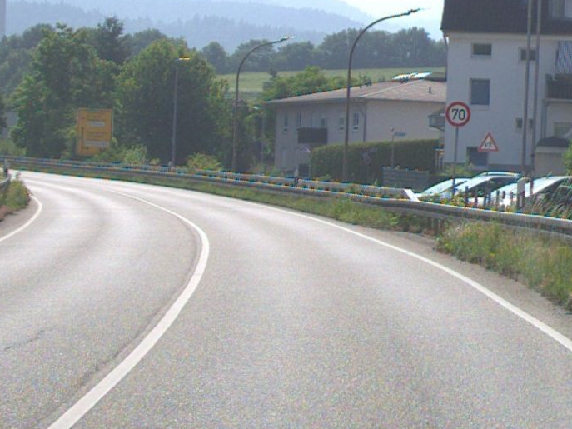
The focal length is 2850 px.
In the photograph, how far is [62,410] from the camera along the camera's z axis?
1739cm

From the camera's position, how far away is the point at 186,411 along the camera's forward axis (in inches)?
690

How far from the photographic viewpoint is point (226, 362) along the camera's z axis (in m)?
21.6

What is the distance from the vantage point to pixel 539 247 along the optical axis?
39.0 metres

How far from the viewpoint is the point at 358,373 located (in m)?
20.6

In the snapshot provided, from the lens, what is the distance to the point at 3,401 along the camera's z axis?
59.5ft
